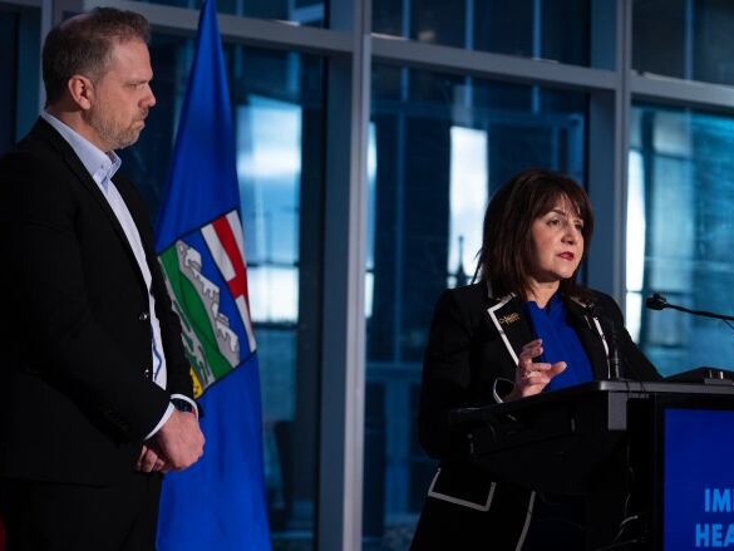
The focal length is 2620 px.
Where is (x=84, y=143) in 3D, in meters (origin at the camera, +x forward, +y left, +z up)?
(4.60, 0.50, 0.23)

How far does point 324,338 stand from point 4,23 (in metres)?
1.86

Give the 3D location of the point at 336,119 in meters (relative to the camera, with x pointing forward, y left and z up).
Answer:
(10.17, 0.12, 0.60)

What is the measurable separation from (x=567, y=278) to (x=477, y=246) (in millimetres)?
5147

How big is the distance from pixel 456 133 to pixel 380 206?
55 centimetres

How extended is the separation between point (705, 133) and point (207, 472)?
16.3ft

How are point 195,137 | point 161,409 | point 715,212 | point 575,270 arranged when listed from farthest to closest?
point 715,212
point 195,137
point 575,270
point 161,409

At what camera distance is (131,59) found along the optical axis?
4.62 metres

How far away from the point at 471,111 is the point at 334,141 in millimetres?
963

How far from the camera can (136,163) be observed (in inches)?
379

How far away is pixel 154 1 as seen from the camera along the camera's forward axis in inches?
374

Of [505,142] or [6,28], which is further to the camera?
[505,142]

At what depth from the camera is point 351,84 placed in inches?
394

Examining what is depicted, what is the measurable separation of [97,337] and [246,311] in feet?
12.5

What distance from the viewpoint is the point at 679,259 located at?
38.5 feet

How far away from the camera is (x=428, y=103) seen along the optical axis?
1074 cm

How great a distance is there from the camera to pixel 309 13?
33.5ft

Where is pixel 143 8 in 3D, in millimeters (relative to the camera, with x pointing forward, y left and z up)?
(9217, 786, 940)

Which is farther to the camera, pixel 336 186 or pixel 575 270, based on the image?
pixel 336 186

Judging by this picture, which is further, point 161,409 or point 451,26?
point 451,26

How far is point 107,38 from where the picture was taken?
4589mm

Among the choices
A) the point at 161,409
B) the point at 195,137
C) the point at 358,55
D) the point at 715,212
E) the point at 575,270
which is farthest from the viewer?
the point at 715,212

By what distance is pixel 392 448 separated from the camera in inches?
408
